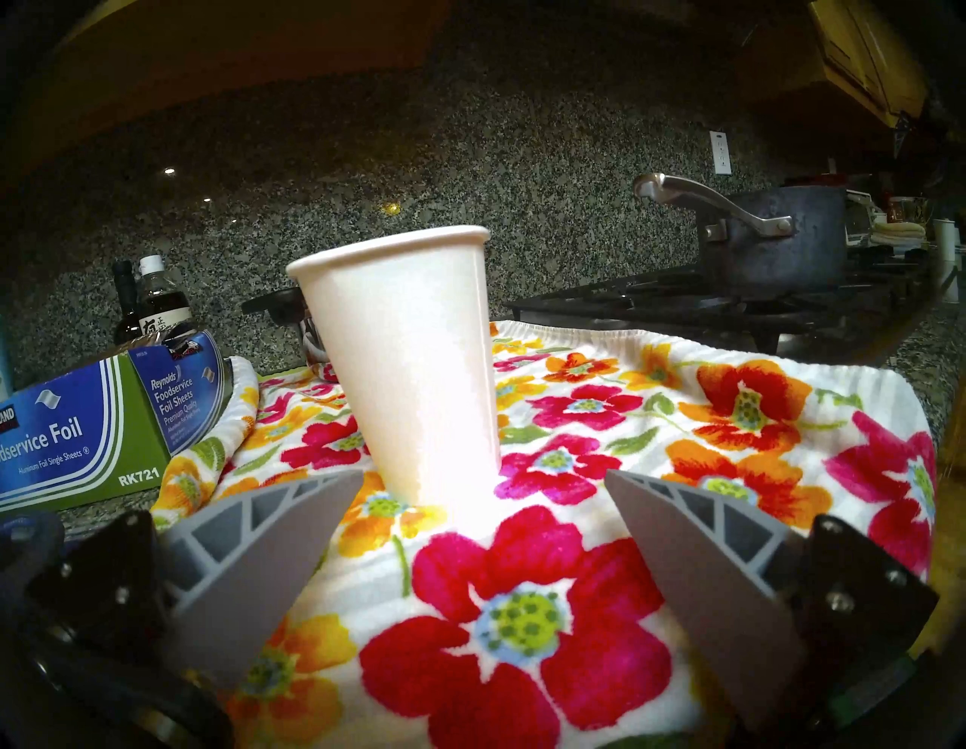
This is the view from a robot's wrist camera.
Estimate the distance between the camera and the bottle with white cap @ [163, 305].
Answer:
Somewhere near 15.9 in.
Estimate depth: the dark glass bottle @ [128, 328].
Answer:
That's 16.5 in.
